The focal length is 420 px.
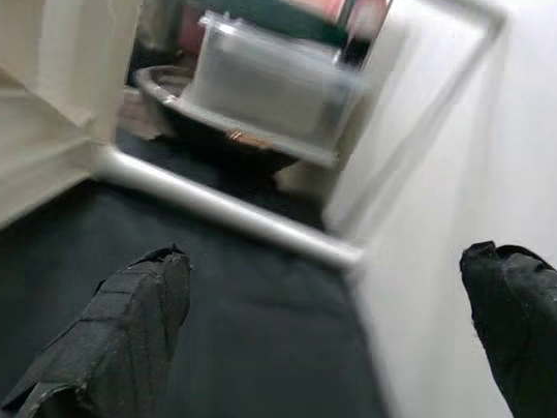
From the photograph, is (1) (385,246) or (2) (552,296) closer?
(2) (552,296)

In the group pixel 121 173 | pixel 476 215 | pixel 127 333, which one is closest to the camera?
pixel 127 333

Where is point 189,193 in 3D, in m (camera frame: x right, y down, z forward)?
(-0.133, -0.022, 0.641)

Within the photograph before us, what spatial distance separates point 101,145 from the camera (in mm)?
625

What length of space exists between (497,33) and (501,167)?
6.18 inches

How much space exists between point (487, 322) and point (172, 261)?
71 millimetres

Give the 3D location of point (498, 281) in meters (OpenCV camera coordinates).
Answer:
(0.045, 0.015, 0.085)

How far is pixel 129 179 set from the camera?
24.43 inches

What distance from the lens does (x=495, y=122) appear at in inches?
15.49

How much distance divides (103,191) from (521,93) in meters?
0.50

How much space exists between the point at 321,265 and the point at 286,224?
0.09 meters

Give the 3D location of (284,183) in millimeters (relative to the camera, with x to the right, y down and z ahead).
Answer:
(13, -49, 827)

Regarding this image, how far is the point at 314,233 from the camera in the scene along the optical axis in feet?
2.25

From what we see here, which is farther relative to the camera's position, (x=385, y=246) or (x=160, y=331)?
(x=385, y=246)

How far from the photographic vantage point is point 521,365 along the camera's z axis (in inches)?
3.09

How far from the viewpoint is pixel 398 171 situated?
0.53 m

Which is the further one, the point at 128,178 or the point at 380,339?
the point at 128,178

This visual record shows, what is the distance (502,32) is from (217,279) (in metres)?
0.41

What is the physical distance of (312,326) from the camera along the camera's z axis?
51.0 centimetres

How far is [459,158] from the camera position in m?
0.43

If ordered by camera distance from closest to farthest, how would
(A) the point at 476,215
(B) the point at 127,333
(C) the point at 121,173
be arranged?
(B) the point at 127,333 → (A) the point at 476,215 → (C) the point at 121,173

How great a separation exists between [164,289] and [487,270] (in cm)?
6.9

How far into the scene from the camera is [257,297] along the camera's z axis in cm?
51.7
